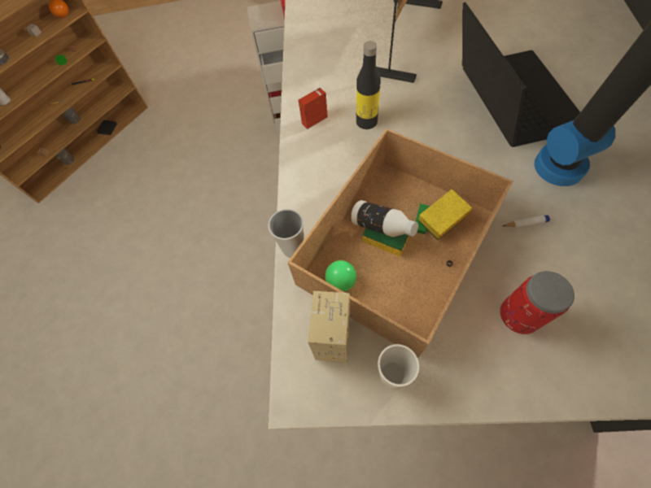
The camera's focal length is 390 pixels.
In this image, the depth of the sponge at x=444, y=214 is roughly 0.860 m.
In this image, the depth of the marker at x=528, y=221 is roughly 0.880 m.
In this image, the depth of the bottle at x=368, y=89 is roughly 0.938 m.
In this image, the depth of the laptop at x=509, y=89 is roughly 0.884 m.
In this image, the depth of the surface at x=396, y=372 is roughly 0.758 m.
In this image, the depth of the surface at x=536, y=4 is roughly 1.263 m.
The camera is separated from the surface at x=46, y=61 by 2.024 m.
